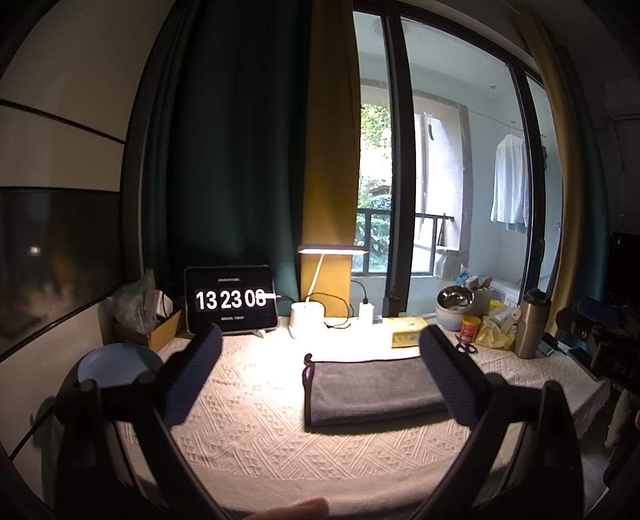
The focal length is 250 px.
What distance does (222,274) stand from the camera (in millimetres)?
632

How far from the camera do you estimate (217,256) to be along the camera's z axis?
2.164ft

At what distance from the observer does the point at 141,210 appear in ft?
1.76

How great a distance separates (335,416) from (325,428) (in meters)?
0.03

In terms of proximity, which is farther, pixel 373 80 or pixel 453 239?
pixel 453 239

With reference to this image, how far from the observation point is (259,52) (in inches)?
19.94

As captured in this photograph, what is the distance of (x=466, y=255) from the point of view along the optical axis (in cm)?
224.9

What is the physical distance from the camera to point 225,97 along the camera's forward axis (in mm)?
542

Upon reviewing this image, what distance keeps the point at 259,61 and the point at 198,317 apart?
2.370 feet

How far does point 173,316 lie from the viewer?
1.700ft

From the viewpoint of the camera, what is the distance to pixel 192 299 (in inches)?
22.50

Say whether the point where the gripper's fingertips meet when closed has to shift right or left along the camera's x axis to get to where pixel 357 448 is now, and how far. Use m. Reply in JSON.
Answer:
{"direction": "right", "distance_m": 0.059}

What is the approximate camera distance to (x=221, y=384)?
0.40 m

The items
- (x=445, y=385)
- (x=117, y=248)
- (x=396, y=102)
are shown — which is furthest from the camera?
(x=396, y=102)

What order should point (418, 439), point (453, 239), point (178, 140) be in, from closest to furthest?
point (418, 439) → point (178, 140) → point (453, 239)

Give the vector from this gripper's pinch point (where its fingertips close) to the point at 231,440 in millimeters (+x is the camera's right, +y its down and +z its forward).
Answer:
(-126, 233, 140)

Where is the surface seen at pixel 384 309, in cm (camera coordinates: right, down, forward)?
(19.9, 15.3, 70.1)

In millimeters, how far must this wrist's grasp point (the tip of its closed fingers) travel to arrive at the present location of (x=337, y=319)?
611

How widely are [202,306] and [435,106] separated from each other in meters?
2.76

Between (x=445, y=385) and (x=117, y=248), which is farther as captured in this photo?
(x=117, y=248)

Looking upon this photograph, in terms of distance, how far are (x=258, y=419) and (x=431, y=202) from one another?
9.338 feet

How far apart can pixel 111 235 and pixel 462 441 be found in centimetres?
84.3

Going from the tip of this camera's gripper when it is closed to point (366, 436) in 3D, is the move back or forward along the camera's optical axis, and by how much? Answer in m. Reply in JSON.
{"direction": "forward", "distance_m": 0.169}

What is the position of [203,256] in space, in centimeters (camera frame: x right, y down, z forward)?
(-33.0, -0.5, 65.3)

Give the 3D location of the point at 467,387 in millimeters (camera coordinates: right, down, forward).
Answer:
(51, 44, 64)

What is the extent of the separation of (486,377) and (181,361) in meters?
0.11

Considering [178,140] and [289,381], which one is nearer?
[289,381]
